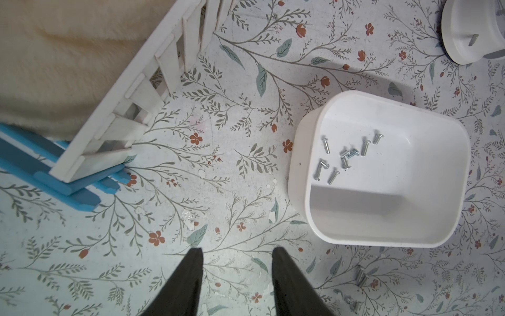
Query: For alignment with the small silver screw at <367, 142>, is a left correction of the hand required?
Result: nope
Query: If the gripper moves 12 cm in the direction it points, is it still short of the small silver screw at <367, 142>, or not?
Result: yep
